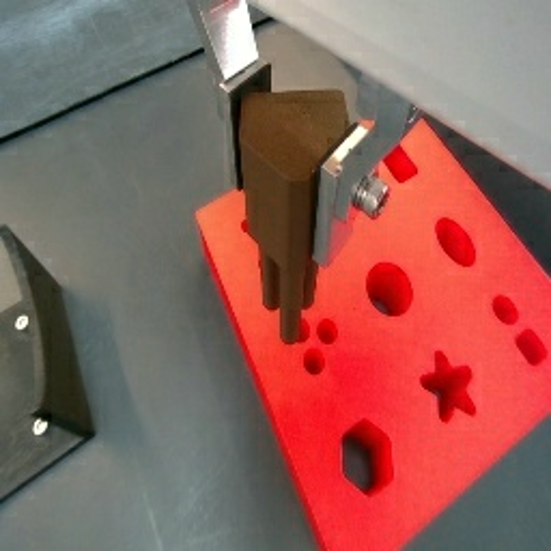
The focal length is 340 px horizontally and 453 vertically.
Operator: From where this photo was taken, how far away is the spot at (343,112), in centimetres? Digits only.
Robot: 11.8
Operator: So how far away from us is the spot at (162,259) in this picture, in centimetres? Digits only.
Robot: 32.5
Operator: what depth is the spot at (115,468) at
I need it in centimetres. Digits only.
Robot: 25.8
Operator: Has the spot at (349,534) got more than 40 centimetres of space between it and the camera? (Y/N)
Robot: N
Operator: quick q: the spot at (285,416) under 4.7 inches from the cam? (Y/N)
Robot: N
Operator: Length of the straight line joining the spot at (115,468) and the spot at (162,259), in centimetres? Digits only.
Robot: 14.2
